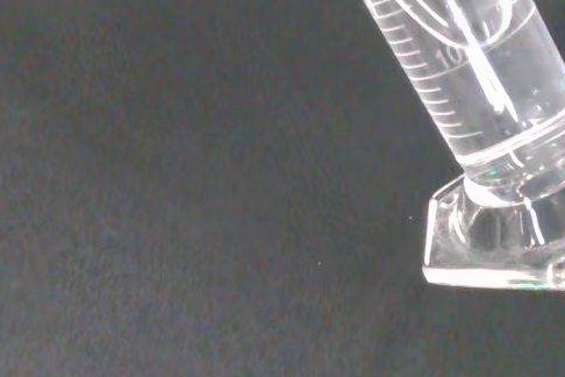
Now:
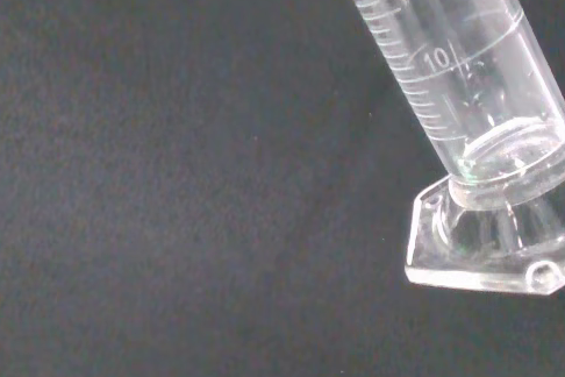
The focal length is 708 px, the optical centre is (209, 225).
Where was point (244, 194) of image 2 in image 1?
[305, 326]
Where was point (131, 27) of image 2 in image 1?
[189, 140]
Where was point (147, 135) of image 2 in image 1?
[199, 254]
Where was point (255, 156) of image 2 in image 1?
[317, 283]
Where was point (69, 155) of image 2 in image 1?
[115, 272]
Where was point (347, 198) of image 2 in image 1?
[423, 338]
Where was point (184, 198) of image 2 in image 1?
[237, 326]
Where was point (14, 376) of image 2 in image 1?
out of view
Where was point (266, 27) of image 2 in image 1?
[332, 145]
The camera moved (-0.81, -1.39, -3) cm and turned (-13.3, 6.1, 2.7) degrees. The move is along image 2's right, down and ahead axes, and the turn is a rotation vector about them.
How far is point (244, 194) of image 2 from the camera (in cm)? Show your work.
Match in image 1: (305, 326)
Lens distortion: small
Without the rotation = (305, 326) rotated by (13.3, -6.1, -2.7) degrees = (229, 158)
Disparity in y = 158 − 194 = -36 px
Pixels from centre = 158 − 225 = -67 px
Depth = (focal length × move down − pixels from centre × move ahead) / disparity = (708 × (-1.39) − (-67) × (-3)) / (-36) = (-984.12 − 201) / (-36) = -1185.12 / (-36) = 32.9 cm
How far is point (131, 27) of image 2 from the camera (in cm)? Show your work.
Match in image 1: (189, 140)
Lens distortion: small
Without the rotation = (189, 140) rotated by (13.3, -6.1, -2.7) degrees = (101, -34)
Disparity in y = -34 − 27 = -61 px
Pixels from centre = -34 − 225 = -259 px
Depth = (focal length × move down − pixels from centre × move ahead) / disparity = (708 × (-1.39) − (-259) × (-3)) / (-61) = (-984.12 − 777) / (-61) = -1761.12 / (-61) = 28.9 cm
